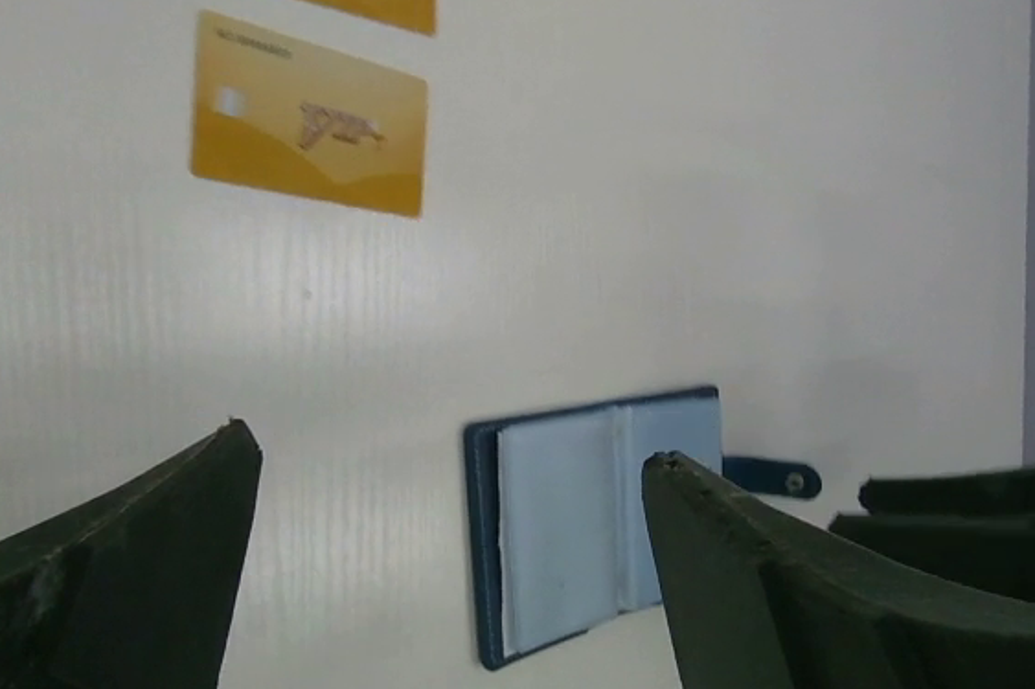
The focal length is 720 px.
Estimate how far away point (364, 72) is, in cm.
26.2
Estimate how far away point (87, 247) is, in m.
0.21
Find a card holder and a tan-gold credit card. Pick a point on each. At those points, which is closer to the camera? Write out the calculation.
Card holder: pixel (563, 563), depth ≈ 31.1 cm
Tan-gold credit card: pixel (302, 120), depth ≈ 24.8 cm
Depths: 24.8 < 31.1
Closer: tan-gold credit card
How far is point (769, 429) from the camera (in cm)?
41.3
